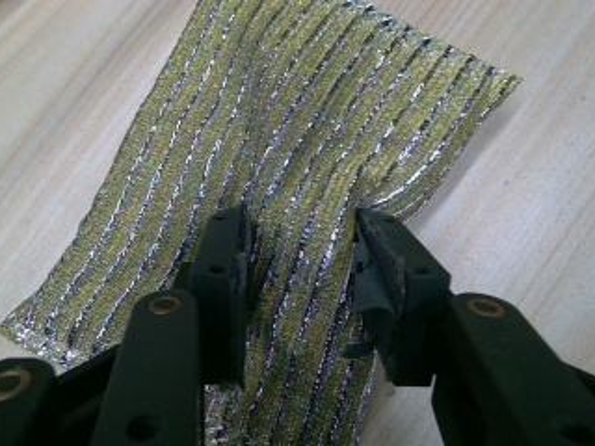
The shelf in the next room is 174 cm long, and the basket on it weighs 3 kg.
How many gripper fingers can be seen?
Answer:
Two
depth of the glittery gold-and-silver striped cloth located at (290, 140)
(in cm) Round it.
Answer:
Roughly 10 cm.
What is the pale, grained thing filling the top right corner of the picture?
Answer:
A light wood-grain surface
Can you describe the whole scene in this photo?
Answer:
A black two-fingered gripper is reaching down onto a shiny, striped piece of yellowish and silver fabric, which is bunched up a little between the fingers. The fabric lies on a pale surface with a wood grain.
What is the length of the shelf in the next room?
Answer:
174 cm
